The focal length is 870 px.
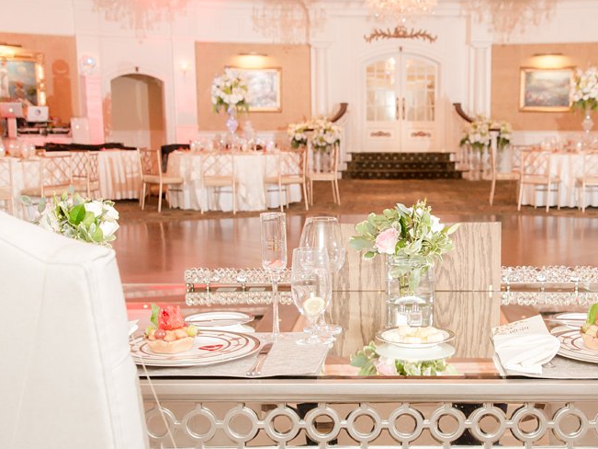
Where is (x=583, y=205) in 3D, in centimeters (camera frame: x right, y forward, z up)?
(382, 1134, 26)

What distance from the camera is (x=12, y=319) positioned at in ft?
4.00

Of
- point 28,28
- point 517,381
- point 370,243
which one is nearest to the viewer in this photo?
point 517,381

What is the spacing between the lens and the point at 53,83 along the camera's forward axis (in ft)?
53.2

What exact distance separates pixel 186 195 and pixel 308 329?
10.1 m

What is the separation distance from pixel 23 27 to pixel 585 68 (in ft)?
32.7

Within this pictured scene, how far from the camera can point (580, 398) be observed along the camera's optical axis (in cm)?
163

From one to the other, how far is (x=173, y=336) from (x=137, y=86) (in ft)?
58.1

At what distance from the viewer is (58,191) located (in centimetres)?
1066

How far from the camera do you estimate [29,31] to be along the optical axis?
15.8 meters

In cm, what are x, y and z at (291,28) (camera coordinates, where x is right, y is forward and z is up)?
(-10, 1702, 372)

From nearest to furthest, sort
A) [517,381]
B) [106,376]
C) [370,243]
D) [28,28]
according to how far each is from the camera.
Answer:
[106,376] < [517,381] < [370,243] < [28,28]

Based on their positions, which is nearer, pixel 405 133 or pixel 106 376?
pixel 106 376

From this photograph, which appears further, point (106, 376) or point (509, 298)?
point (509, 298)

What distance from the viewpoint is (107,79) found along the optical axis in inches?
658

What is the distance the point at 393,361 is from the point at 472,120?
584 inches

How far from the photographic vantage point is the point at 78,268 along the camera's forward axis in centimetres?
117

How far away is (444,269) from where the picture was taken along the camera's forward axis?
8.71 ft

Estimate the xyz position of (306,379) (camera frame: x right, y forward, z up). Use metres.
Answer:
(0.02, 1.73, -0.31)

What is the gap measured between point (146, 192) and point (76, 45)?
456cm

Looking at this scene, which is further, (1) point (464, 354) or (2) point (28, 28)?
(2) point (28, 28)

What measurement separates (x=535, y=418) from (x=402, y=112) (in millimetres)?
15630

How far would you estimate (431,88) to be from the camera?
1704 cm
